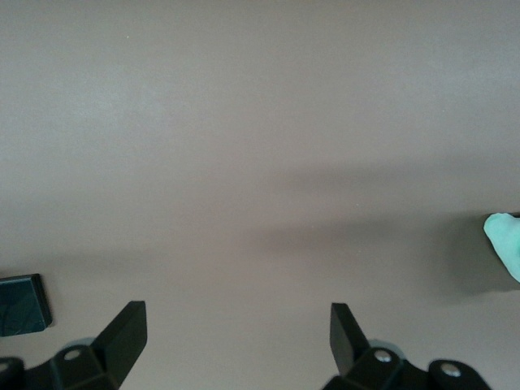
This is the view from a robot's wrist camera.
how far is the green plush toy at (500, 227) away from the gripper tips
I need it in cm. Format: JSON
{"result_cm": 42.1}
